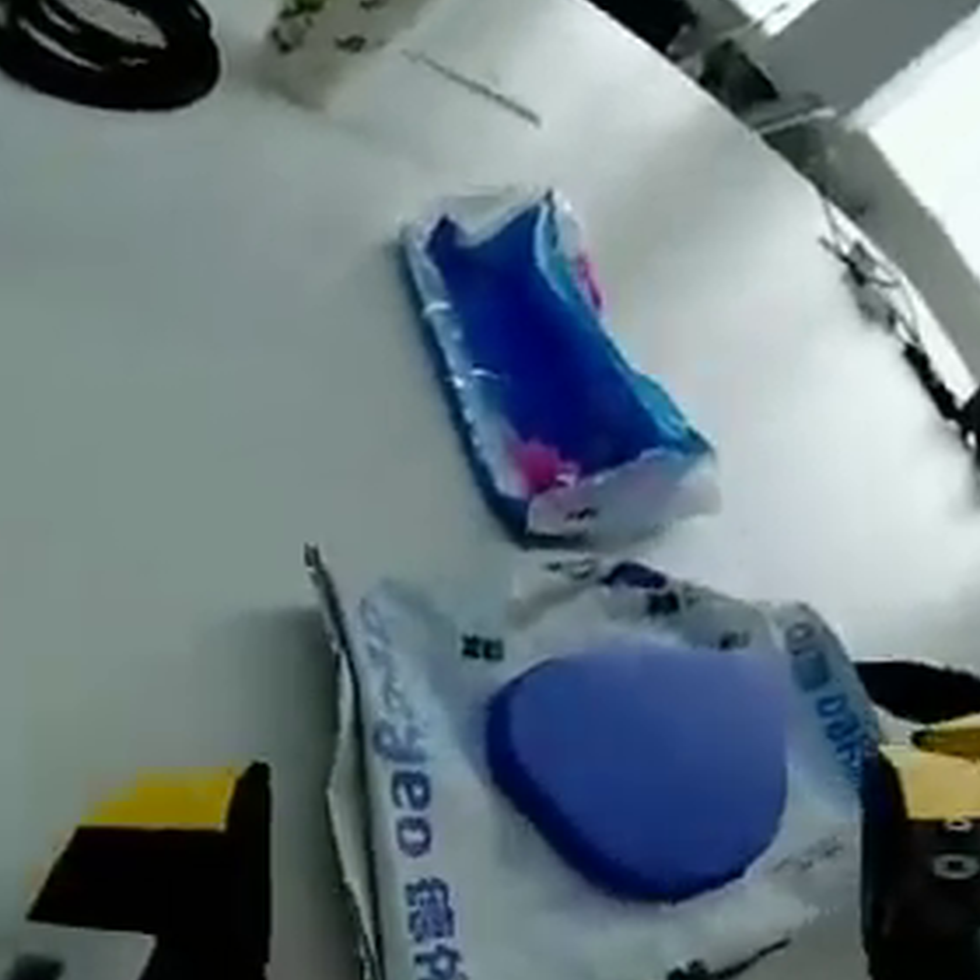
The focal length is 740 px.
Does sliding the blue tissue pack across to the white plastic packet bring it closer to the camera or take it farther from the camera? closer
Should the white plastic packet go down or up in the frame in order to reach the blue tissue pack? up
